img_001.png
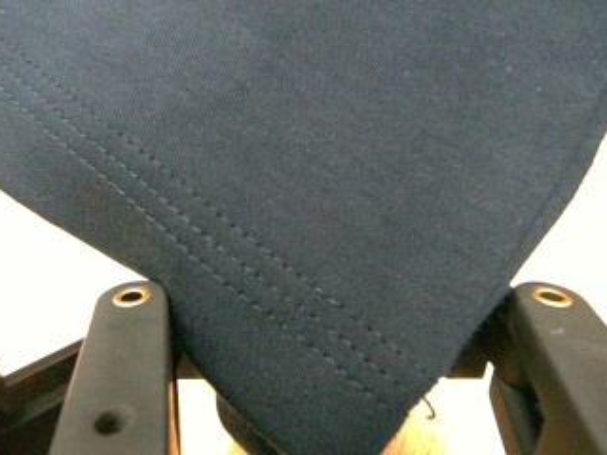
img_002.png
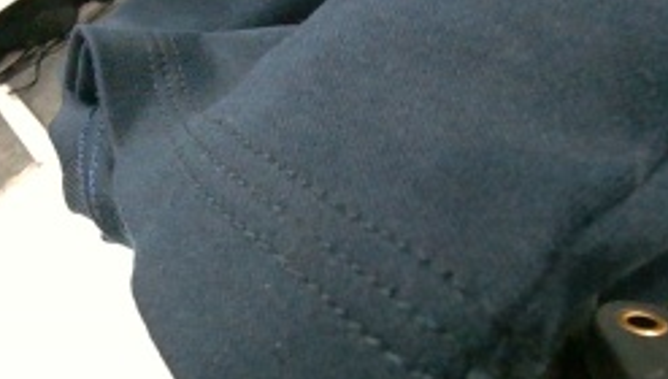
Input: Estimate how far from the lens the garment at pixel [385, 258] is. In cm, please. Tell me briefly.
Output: Roughly 6.3cm from the viewpoint.
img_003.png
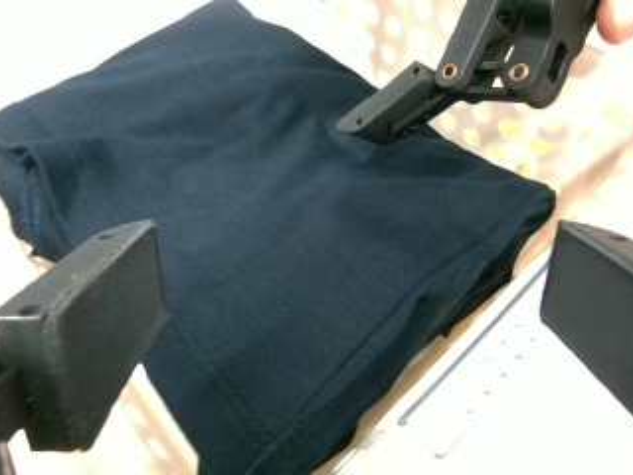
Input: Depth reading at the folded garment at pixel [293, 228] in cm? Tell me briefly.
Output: The folded garment at pixel [293, 228] sits about 14.4cm away.
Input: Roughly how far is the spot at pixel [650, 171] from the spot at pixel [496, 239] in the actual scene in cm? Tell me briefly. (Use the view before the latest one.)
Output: About 1.8cm apart.
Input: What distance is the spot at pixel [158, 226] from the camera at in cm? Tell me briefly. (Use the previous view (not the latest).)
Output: The depth is 8.4cm.
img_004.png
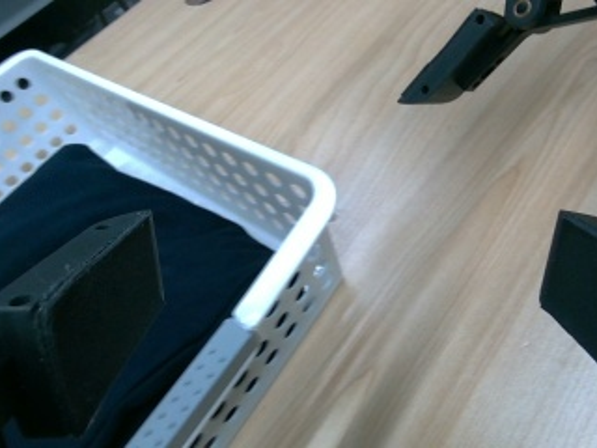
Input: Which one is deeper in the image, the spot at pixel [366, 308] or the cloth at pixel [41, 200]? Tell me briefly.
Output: Looks like the cloth at pixel [41, 200].
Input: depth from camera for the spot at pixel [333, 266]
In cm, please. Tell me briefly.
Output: Its depth is about 20.7cm.
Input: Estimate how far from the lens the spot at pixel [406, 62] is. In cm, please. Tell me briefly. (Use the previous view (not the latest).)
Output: Maybe 21.9cm.
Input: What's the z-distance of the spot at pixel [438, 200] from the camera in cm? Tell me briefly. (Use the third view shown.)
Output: About 15.6cm from the camera.
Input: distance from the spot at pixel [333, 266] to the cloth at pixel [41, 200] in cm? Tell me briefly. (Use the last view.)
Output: Somewhere around 18.6cm.
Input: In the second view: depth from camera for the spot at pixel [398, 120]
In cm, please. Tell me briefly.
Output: Maybe 7.0cm.
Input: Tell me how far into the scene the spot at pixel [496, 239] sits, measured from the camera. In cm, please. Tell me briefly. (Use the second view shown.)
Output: 6.1cm, roughly.
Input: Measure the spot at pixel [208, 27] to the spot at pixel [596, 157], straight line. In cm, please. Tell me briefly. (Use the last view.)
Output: About 36.9cm.
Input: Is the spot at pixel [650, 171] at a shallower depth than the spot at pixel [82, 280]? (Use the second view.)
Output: yes
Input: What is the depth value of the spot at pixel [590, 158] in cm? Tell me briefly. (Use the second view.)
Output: Approximately 6.1cm.
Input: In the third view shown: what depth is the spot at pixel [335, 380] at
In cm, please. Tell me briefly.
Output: About 11.3cm from the camera.
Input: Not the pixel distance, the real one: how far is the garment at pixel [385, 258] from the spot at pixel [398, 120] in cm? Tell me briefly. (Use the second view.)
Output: I get 1.7cm.
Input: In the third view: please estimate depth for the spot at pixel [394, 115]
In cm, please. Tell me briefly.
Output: Depth: 15.8cm.
